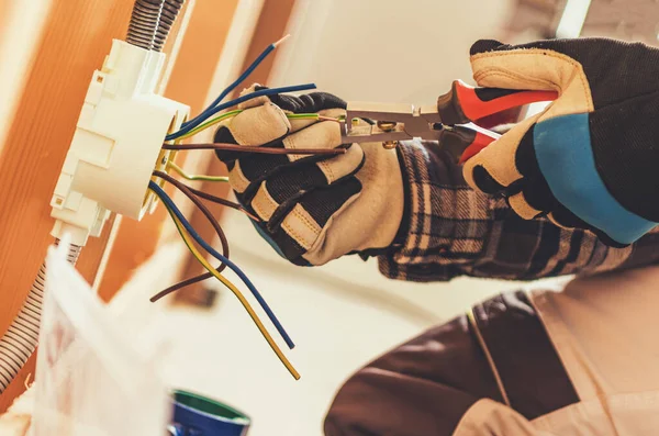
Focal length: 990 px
Width-wise, the work glove located at (312, 182) comes in at 11 cm.
The longest visible dimension of the electrical wire located at (257, 149) is 10 cm.
Looking through the camera, the work glove located at (312, 182) is about 54 cm away.
From the yellow-green wire located at (235, 293) to the pliers located at (437, 118) it is 14 cm.
The object referred to as the white plastic housing located at (114, 145) is roughly 10 cm long.
